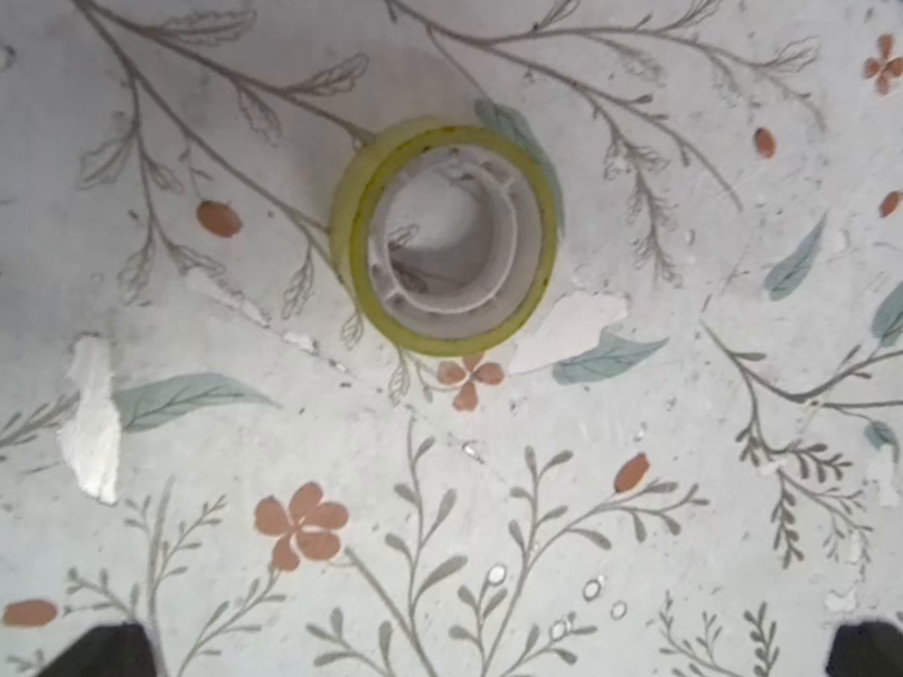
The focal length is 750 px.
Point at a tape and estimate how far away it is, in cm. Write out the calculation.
Location: (447, 298)
Edges: (331, 217), (555, 261)
Apparent size = √((555 − 331)² + (261 − 217)²) = 228 px
True size ≈ 4.8 cm
Distance = focal length × true size / apparent size = 750 × 4.8 / 228 = 15.8 cm
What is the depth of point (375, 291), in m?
0.14
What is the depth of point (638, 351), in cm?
18.6
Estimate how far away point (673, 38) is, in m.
0.17
